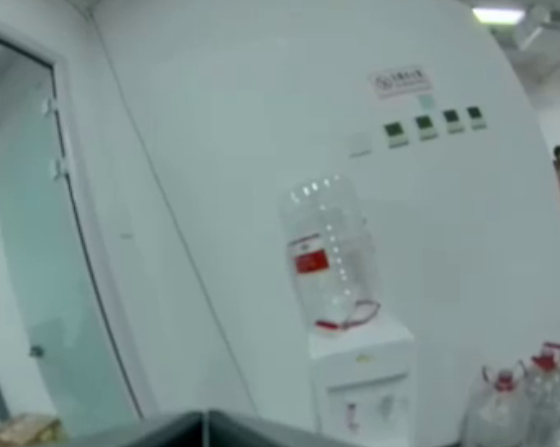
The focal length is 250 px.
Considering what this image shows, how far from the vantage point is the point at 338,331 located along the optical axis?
0.67 meters

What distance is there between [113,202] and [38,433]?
1418 millimetres

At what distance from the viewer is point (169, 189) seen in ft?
3.11

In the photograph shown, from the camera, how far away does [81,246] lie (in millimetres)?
670

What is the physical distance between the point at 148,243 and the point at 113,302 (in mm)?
310

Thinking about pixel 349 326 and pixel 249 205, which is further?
pixel 249 205

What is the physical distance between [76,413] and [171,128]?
140.2 centimetres

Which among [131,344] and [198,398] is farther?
[198,398]

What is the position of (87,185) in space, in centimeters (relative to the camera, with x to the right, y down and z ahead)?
(-70.4, -18.7, 77.0)

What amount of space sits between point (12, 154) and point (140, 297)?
1.05 meters

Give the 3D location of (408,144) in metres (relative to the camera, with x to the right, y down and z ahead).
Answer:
(0.467, -0.292, 0.920)

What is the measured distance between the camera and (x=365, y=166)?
0.92 metres

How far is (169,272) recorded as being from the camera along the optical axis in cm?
90.5

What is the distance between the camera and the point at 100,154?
92.3 cm

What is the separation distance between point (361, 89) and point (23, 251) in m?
1.59

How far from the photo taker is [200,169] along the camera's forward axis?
37.35 inches

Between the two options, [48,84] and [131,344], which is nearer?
[131,344]

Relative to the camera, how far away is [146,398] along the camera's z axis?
2.052 ft

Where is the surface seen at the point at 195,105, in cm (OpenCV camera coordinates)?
(-31.7, -50.2, 98.3)

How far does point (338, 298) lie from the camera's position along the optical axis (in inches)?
27.02

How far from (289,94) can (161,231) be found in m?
0.73
